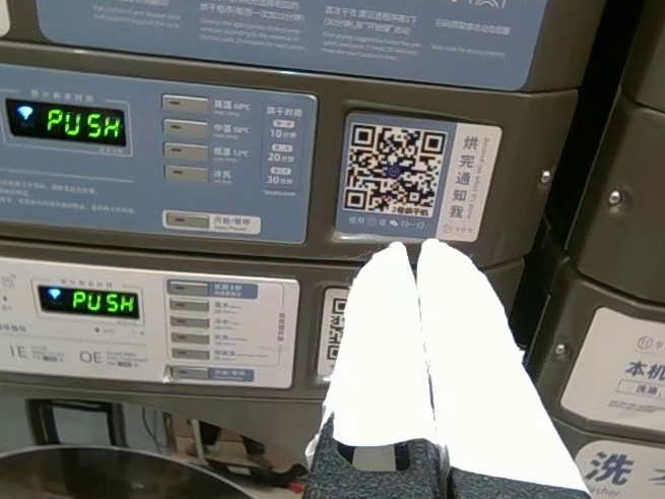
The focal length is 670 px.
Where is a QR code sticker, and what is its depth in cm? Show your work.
Location: (396, 171)
Opposite edges: (341, 173), (487, 188)
Apparent span = √((487 - 341)² + (188 - 173)²) = 147 px
Real span ≈ 9.9 cm
Distance from the camera = focal length · real span / apparent span = 670 · 9.9 / 147 = 45.1 cm
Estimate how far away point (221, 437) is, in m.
0.577
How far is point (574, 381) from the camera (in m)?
0.538
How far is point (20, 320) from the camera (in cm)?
48.6
